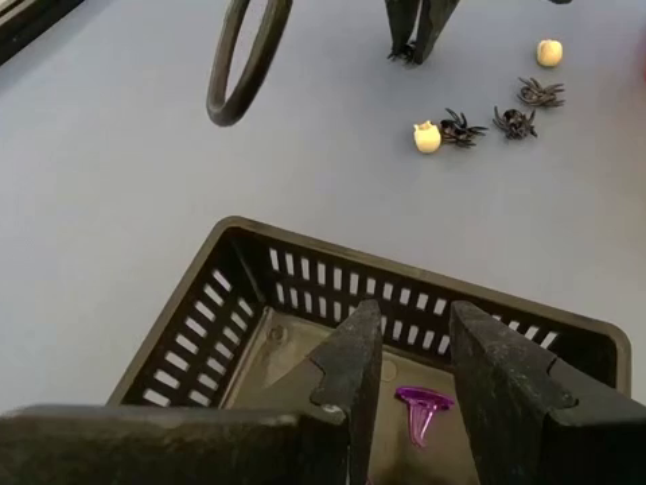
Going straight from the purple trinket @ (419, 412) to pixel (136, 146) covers 22.2 cm.
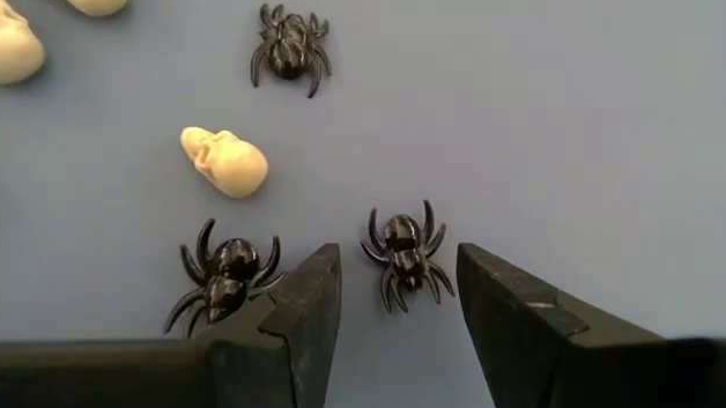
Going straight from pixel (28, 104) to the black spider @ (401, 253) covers 10.7 cm.
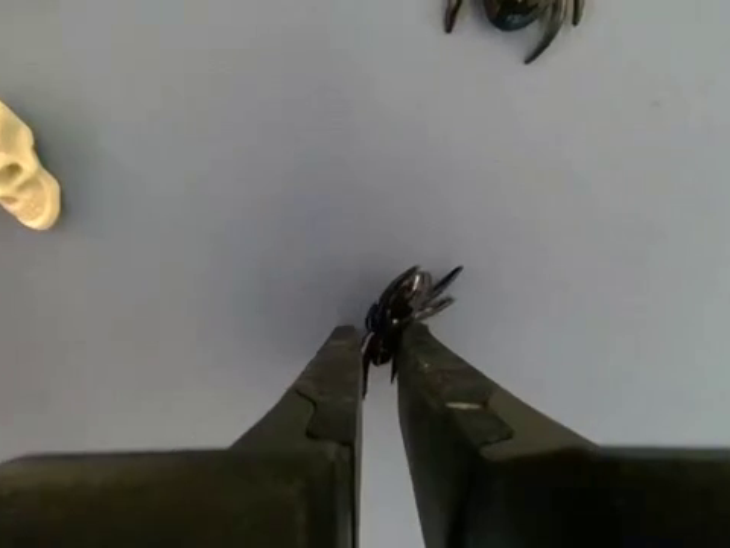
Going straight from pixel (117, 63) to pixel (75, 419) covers 7.8 cm.
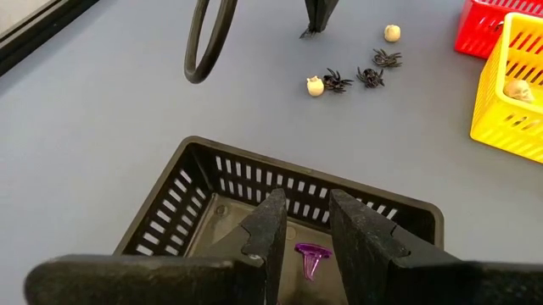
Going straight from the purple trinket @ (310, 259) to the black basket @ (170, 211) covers 9.3 cm.
